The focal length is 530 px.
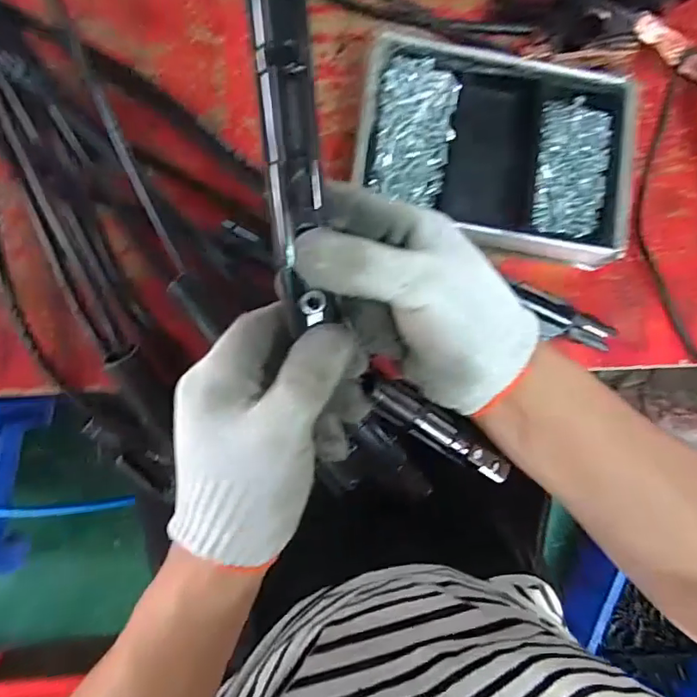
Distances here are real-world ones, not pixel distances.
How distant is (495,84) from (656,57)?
15.2cm

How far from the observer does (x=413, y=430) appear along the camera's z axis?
1.468ft

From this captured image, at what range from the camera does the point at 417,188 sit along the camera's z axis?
0.43 metres

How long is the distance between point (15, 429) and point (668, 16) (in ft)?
3.83

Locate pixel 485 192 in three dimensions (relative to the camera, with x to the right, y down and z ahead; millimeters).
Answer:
(113, -129, 432)

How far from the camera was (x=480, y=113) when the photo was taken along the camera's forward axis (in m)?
0.43

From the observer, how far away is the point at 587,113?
447 mm

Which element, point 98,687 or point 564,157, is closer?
point 98,687

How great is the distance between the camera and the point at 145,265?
411 mm

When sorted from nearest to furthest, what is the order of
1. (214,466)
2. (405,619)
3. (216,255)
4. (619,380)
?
(214,466) → (405,619) → (216,255) → (619,380)

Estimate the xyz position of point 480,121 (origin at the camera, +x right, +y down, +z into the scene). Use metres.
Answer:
(0.109, -0.188, 0.435)

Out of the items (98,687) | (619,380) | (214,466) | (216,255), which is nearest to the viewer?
(214,466)

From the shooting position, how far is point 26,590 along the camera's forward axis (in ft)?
3.70

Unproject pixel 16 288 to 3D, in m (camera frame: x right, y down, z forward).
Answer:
(-0.253, -0.046, 0.401)

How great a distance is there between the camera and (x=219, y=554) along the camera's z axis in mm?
251

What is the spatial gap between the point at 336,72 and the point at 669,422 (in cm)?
96.2

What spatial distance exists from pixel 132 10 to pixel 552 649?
0.57 m

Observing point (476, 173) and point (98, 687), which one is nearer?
point (98, 687)

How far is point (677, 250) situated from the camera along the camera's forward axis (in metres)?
0.48

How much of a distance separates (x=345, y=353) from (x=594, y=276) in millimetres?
295

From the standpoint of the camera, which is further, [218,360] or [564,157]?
[564,157]

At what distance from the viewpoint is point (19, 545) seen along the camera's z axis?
1.07m

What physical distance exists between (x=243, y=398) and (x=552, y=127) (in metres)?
0.36
